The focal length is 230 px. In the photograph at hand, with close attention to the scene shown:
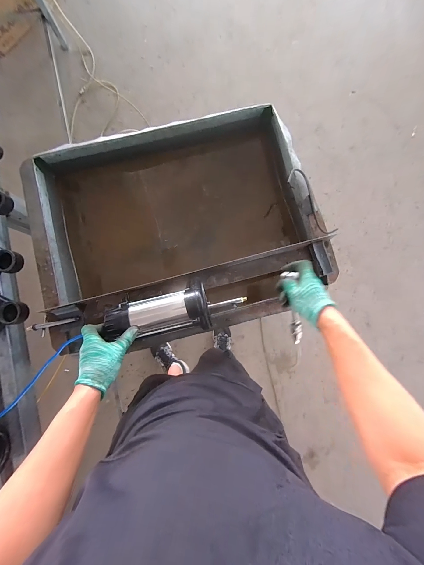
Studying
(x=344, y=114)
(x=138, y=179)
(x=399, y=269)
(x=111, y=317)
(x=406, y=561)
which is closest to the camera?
(x=406, y=561)

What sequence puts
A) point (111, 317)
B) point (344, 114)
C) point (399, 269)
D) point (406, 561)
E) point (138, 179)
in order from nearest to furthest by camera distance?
point (406, 561), point (111, 317), point (138, 179), point (399, 269), point (344, 114)

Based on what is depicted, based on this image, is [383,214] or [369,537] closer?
[369,537]

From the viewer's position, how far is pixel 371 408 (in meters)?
0.343

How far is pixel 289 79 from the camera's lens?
5.248ft

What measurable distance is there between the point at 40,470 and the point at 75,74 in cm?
228.2

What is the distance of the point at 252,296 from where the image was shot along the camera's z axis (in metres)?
0.745

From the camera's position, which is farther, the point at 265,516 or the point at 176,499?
the point at 176,499

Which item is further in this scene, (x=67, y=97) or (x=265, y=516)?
(x=67, y=97)

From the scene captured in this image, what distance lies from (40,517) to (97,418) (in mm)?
1164

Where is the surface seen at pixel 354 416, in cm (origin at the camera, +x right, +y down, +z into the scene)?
(22.7, 21.3, 35.8)

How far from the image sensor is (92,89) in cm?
150.4

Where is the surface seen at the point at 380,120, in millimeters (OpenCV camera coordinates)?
(1237, -1191, 1652)

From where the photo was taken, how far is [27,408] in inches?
23.80

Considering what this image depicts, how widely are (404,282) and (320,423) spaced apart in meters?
1.018

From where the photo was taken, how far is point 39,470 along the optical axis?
1.039 feet

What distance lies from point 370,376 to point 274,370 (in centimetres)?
111.3

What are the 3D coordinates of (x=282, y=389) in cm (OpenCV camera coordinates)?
(43.0, 65.4, 138.2)

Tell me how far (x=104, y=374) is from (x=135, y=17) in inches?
95.52

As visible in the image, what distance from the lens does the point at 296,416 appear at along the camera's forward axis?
134.9 centimetres

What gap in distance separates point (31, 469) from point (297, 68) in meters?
2.371

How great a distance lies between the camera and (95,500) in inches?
9.19

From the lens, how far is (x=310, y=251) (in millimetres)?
599
